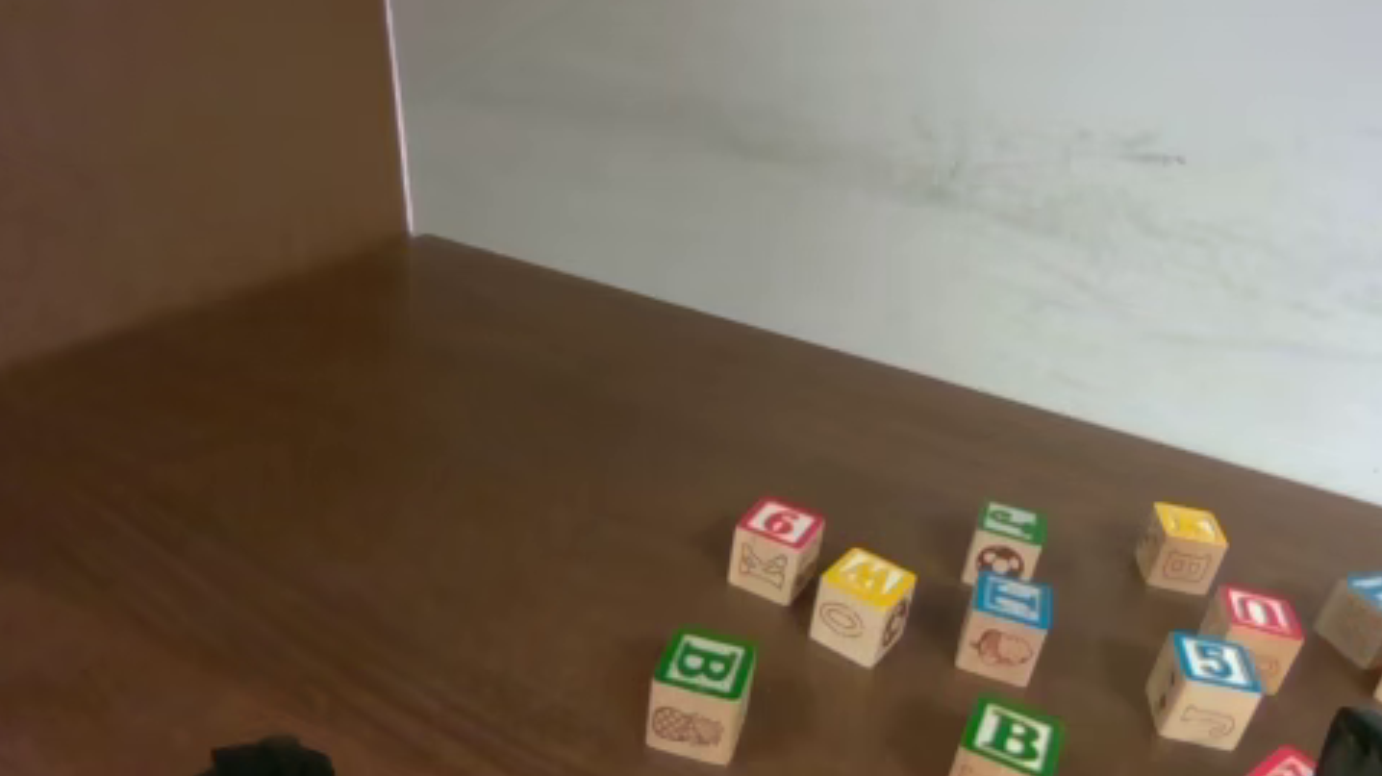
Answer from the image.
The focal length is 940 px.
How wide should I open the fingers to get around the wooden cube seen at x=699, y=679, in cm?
The true width of the wooden cube seen at x=699, y=679 is 3.1cm.
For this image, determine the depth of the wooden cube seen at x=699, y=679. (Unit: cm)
The wooden cube seen at x=699, y=679 is at a depth of 31.0cm.
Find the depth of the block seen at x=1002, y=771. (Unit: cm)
Relative to the camera, the block seen at x=1002, y=771 sits at a depth of 29.9cm.
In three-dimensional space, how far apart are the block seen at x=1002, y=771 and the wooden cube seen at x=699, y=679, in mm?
Measured point to point, the block seen at x=1002, y=771 and the wooden cube seen at x=699, y=679 are 102mm apart.
